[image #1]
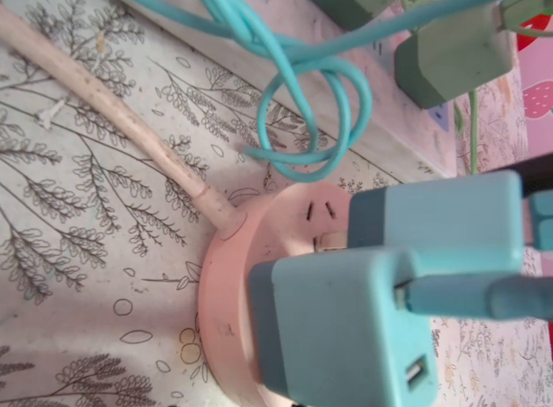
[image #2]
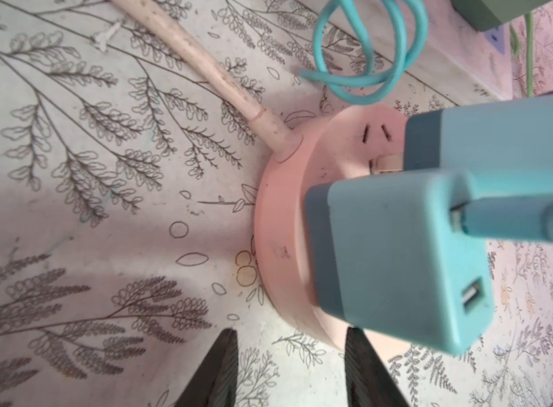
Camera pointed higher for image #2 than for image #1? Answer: no
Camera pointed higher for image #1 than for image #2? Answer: yes
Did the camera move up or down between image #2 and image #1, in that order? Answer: up
